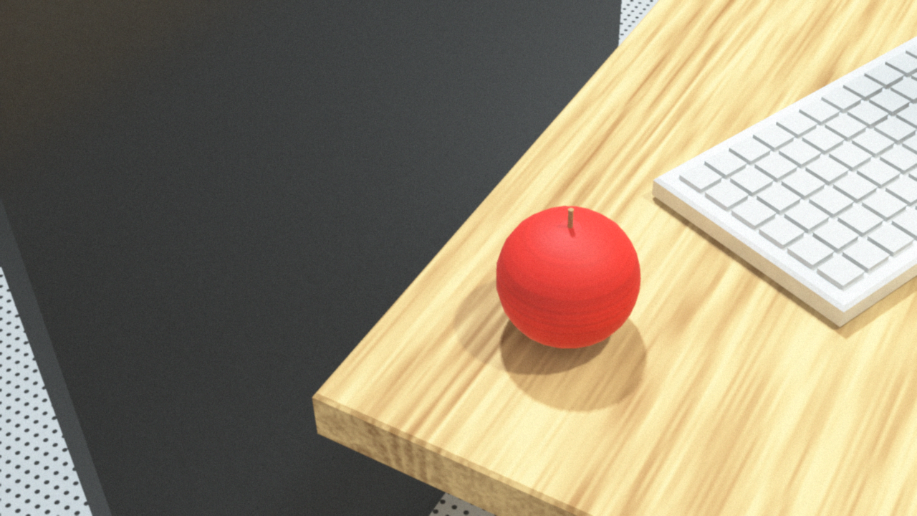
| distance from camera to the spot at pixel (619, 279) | 56.8 centimetres |
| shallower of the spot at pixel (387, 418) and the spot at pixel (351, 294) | the spot at pixel (387, 418) |
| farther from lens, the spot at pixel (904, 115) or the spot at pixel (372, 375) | the spot at pixel (904, 115) |
